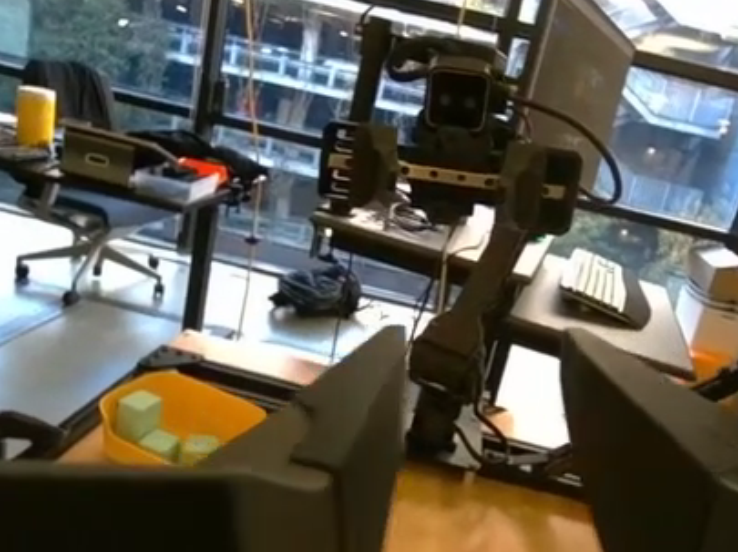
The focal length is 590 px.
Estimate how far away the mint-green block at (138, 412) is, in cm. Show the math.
Real span ≈ 4.9 cm
Endpoints: (136, 442), (141, 391)
Apparent span = √((141 − 136)² + (442 − 391)²) = 51 px
Distance from the camera = focal length × real span ÷ apparent span = 590 × 4.9 ÷ 51 = 56.7 cm
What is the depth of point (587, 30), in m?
1.042
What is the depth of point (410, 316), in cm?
319.6
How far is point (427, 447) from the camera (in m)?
0.703
